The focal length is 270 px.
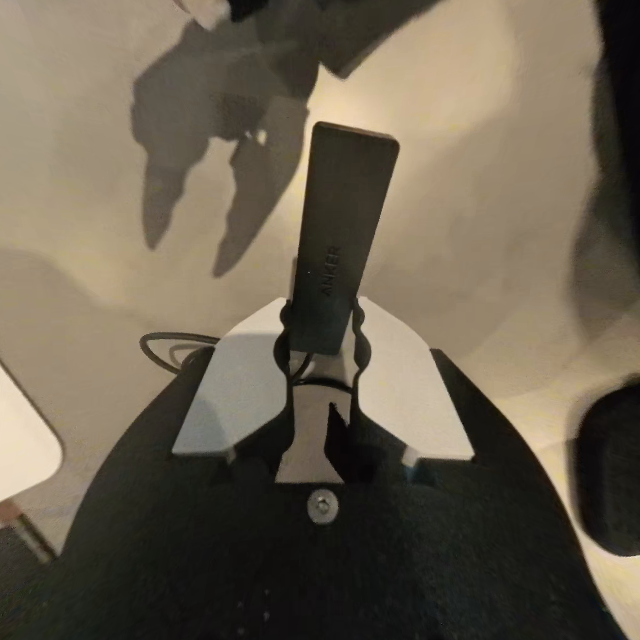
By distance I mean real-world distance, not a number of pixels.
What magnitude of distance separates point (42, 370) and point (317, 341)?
231 millimetres

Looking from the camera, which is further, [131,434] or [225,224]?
[225,224]

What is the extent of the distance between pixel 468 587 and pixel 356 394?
4.3 centimetres

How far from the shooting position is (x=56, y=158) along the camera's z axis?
18.7cm

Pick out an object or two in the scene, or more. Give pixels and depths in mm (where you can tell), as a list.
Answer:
- hub (341, 228): 113 mm
- cable (151, 336)

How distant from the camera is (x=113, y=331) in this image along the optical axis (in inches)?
8.35

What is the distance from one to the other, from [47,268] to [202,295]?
0.367 ft

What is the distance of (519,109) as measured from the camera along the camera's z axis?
0.669 ft

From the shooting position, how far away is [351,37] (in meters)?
0.19

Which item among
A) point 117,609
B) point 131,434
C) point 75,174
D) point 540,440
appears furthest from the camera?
point 540,440

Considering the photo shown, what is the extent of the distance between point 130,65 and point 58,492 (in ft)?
1.11

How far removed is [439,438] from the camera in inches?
2.59

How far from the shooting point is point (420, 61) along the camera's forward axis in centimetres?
19.3

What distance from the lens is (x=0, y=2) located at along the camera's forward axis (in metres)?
0.17

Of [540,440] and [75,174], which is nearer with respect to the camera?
[75,174]

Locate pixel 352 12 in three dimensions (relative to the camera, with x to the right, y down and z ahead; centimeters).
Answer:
(2.2, -21.1, 18.4)

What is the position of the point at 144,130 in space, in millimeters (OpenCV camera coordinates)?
(-123, -133, 188)

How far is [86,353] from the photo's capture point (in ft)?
0.70
